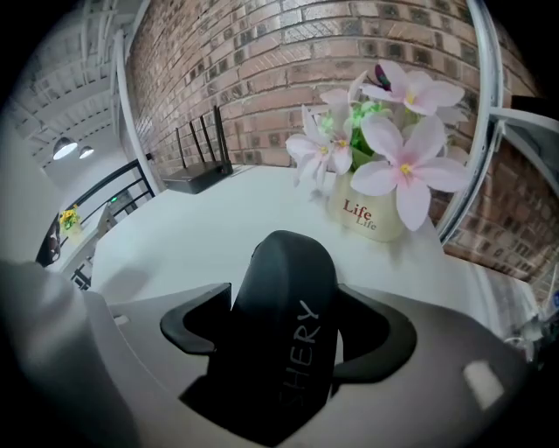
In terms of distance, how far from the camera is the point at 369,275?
0.122m

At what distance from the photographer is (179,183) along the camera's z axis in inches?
13.42

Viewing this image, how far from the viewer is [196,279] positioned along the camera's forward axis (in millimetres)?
142

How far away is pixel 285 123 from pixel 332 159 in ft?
1.072

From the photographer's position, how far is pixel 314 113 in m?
0.114

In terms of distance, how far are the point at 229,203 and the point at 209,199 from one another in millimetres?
76

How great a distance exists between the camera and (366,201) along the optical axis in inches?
5.38

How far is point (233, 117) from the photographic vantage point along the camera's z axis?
391mm

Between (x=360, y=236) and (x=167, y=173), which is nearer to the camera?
(x=360, y=236)

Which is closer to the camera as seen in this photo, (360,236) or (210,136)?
(360,236)

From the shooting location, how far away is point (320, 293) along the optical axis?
8.4 cm

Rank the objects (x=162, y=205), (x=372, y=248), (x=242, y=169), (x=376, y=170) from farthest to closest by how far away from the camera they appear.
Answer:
(x=242, y=169) > (x=162, y=205) > (x=372, y=248) > (x=376, y=170)

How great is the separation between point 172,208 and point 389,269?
46.2 centimetres

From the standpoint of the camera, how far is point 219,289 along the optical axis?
0.292 feet

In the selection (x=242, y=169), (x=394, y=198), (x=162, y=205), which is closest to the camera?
(x=394, y=198)

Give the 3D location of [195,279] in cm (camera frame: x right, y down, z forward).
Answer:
(-10.8, 7.4, 14.2)

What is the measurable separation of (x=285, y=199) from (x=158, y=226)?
0.991 ft

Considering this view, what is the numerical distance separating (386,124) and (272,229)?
0.176 meters

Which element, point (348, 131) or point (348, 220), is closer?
point (348, 131)

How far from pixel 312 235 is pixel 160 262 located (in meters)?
0.245

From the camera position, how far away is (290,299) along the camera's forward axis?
0.253ft

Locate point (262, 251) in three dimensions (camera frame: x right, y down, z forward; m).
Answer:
(-0.014, 0.025, 0.104)

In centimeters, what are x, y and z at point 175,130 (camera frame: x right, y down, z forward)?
(-65.8, -56.4, 59.3)
